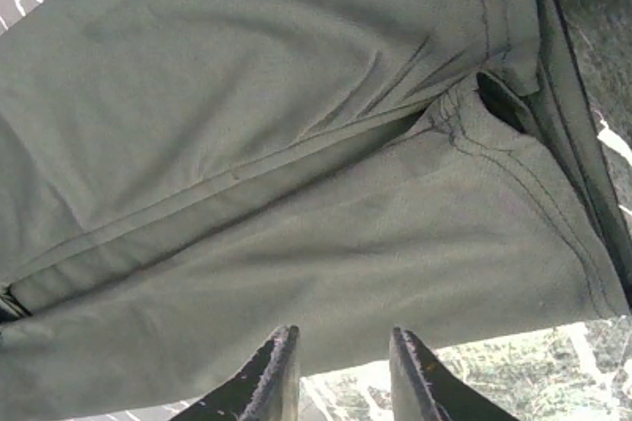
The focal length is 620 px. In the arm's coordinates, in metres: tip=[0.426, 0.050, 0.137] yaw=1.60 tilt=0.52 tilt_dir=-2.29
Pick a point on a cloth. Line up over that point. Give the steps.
Cloth: pixel (289, 111)
Where the gripper would land: (462, 168)
Offset right in the image ≈ -0.079 m
Offset up in the image ≈ 0.013 m
Image right, in the arm's axes = (cos(yaw), sin(yaw)) = (cos(1.60), sin(1.60)) = (-0.029, 1.000)
Image up, in the arm's axes = (-sin(yaw), cos(yaw)) = (-1.000, -0.029)
Move = offset right × image right + offset up × image up = -0.079 × (-0.029, 1.000) + 0.013 × (-1.000, -0.029) = (-0.011, -0.079) m
Target = tip + move = (0.426, 0.050) + (-0.011, -0.079) = (0.415, -0.029) m
Distance to move = √((-0.011)² + (-0.079)²) = 0.080 m
Lined up to begin with (within 0.02 m)? 0.080 ≥ 0.02, so no
